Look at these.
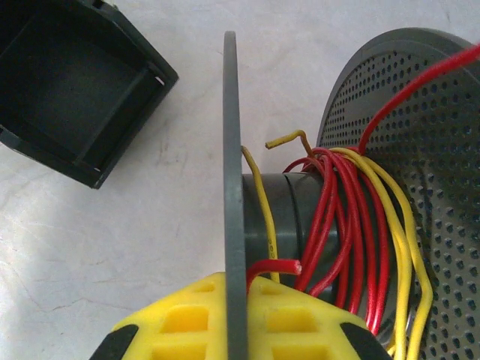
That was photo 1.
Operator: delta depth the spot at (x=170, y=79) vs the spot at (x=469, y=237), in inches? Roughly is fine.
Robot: 6in.
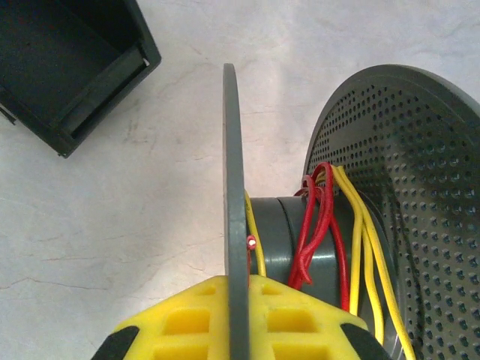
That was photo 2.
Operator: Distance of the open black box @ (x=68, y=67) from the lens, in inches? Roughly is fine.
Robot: 10in.
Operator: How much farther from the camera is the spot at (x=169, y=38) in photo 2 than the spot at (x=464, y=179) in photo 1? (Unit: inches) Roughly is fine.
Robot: 8in.
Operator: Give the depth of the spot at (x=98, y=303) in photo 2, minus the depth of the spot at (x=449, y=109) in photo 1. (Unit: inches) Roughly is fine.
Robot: 6in.
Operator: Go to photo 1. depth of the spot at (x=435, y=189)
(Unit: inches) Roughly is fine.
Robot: 4in.
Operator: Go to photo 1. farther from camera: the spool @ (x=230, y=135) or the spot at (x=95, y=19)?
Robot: The spot at (x=95, y=19).
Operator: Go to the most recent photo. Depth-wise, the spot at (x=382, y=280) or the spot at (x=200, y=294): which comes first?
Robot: The spot at (x=200, y=294).
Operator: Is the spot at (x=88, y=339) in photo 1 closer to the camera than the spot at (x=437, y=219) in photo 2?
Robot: No.
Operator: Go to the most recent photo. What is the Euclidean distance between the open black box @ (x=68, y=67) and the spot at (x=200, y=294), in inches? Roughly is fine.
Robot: 10in.
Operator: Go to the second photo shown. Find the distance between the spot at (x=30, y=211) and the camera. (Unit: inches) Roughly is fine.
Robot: 9in.
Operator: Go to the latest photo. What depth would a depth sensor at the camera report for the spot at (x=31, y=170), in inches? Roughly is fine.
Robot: 9in.
